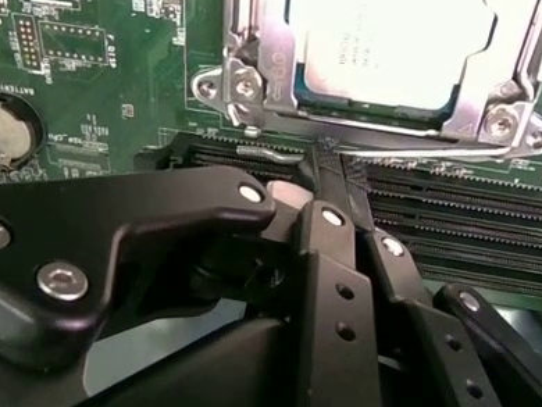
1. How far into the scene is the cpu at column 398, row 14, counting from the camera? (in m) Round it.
Approximately 0.13 m.
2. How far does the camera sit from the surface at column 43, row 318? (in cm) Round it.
Approximately 7 cm.
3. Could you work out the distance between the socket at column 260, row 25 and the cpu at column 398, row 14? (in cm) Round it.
Approximately 3 cm.
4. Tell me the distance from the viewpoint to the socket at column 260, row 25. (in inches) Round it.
Approximately 6 in.
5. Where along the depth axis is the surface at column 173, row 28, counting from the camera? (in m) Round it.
Approximately 0.15 m.
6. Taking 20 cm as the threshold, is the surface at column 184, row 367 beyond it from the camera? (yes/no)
No.
